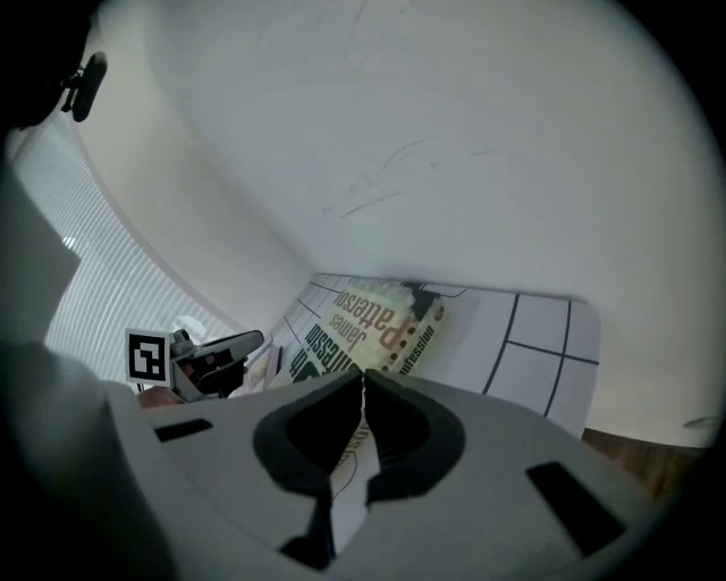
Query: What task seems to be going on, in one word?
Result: Grasping
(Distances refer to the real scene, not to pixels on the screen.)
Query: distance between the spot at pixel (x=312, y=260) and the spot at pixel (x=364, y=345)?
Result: around 14 inches
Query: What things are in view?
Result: Book, grippers, marker, table, blinds, wall
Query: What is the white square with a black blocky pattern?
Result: A fiducial marker
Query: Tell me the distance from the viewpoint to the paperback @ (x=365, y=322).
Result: around 8 inches
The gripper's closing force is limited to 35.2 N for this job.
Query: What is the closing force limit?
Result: The closing force limit is 35.2 N.
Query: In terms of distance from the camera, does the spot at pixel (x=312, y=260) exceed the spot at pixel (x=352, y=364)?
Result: yes
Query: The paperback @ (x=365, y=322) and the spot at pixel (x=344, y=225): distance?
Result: around 6 inches
